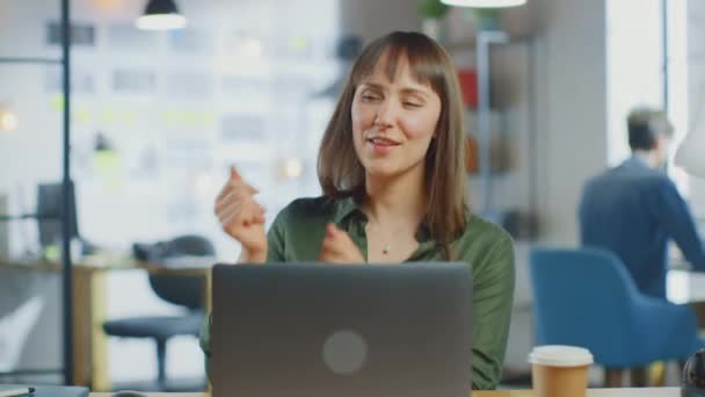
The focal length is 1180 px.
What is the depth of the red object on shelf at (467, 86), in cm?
716.8
